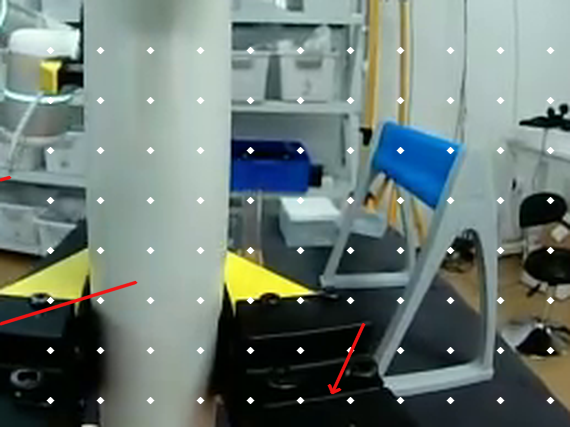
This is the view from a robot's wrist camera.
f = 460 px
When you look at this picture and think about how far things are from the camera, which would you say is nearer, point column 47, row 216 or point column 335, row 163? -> Point column 47, row 216
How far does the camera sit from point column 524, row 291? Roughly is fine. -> 2.3 m
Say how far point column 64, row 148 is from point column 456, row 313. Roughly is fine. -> 2.0 m
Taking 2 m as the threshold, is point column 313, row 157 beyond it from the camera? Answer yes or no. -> Yes
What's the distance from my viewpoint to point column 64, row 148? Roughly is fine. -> 2.1 m
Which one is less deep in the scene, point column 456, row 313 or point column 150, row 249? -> Point column 150, row 249
